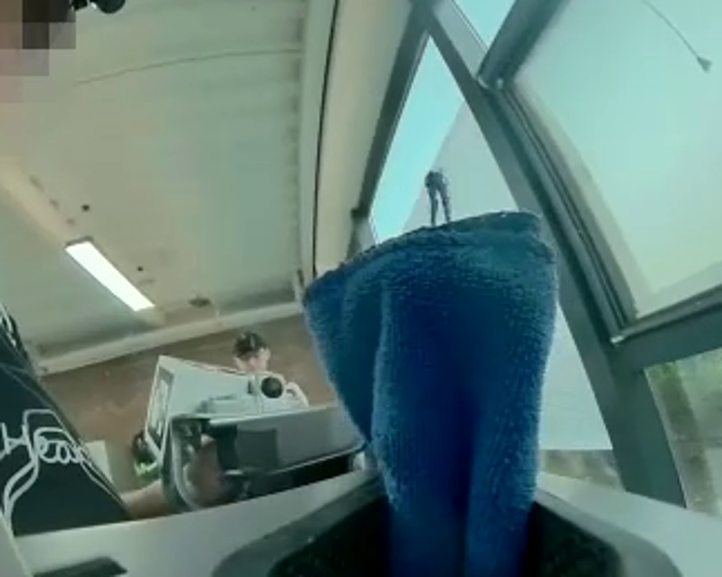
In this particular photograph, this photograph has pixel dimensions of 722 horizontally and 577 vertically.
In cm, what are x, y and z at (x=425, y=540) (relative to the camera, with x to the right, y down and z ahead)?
(1.3, 6.4, 7.2)

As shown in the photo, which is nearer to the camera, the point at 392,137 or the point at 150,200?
the point at 392,137

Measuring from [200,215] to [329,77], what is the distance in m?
1.727

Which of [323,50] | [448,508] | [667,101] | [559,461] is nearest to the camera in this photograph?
[448,508]

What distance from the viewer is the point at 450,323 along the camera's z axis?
75 millimetres

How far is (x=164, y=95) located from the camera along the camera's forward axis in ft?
5.595

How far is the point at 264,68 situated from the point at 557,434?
87.25 inches

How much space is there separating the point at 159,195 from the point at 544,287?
2.890 m

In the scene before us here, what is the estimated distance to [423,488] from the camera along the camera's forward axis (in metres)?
0.071

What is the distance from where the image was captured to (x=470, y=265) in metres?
0.075

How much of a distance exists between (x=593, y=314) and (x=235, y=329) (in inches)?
173.07

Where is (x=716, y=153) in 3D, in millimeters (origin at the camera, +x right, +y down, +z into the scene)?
(601, -260, 364)

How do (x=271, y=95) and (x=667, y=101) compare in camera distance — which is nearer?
(x=667, y=101)

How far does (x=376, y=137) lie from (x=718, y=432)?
209.7 cm

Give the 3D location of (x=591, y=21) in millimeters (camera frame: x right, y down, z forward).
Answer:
(472, -626, 534)

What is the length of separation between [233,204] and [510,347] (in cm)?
298.4

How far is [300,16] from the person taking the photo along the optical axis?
1.488 m

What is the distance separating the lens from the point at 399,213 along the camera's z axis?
77.90 inches

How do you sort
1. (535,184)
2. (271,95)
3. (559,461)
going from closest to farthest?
(535,184)
(559,461)
(271,95)

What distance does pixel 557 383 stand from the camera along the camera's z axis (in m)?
0.871

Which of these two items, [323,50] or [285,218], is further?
[285,218]

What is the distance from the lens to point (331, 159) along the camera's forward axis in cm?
213.6

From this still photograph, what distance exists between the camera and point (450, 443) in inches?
2.77
